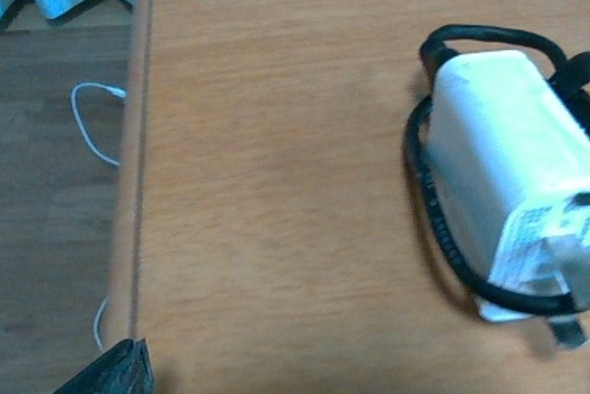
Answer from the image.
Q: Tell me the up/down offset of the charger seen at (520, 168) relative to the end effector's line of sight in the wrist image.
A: Up by 25 millimetres
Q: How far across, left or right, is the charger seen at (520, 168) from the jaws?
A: Right by 24 millimetres
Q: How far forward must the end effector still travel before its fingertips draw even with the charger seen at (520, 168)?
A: 25 millimetres
